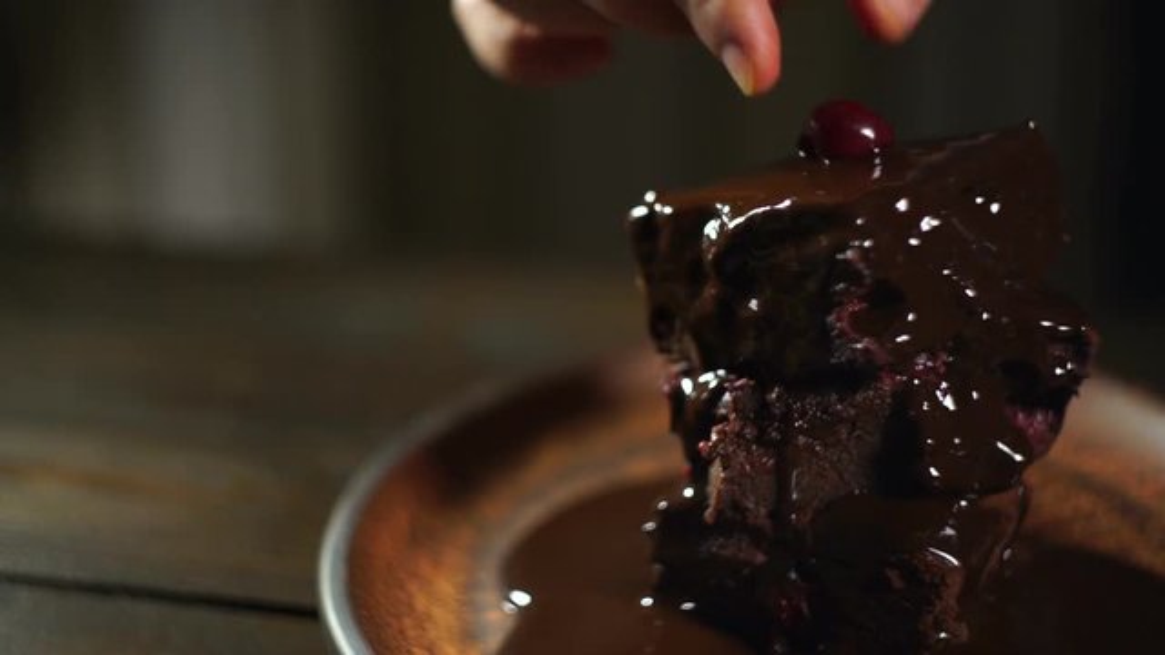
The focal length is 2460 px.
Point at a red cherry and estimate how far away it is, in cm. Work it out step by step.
Location: (845, 131)
Edge pixels: (801, 131), (892, 130)
Apparent size = sqrt((892 - 801)**2 + (131 - 130)**2) = 91 px
Physical size ~ 1.5 cm
Depth = focal length * physical size / apparent size = 2460 * 1.5 / 91 = 40.5 cm
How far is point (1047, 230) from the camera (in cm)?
40.6
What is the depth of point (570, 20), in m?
0.450
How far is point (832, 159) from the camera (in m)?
0.405
